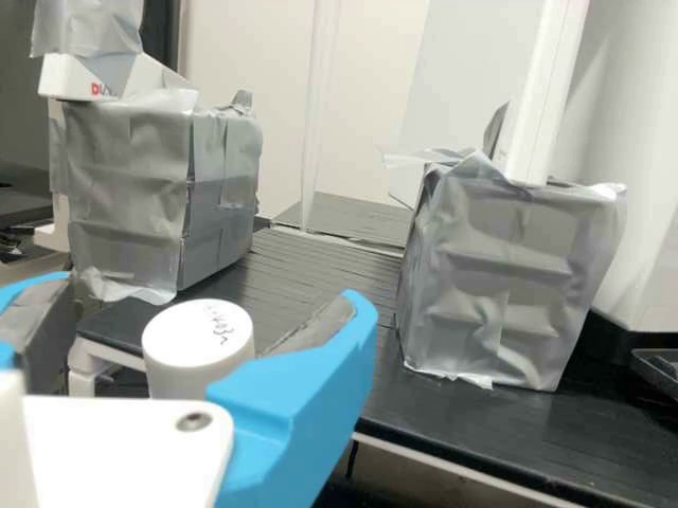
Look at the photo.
Could you estimate how far the surface at (631, 32) is from the camera (mm)?
roughly 266 millimetres
Camera-to-surface at (362, 31) range (mm)?
roughly 1025 millimetres
How much farther than the surface at (43, 254) is the surface at (180, 65) from the camera (mm)?
roughly 765 millimetres
camera to the surface at (514, 219) distance pls
[mm]
roughly 235 millimetres
How far back from the lens is the surface at (217, 122) (mm)?
roughly 302 millimetres
Are the camera and the surface at (423, 202) more than 110 millimetres apart? Answer yes or no.
yes
How far is the surface at (217, 122) away from the surface at (514, 219) (mm)?
roughly 194 millimetres
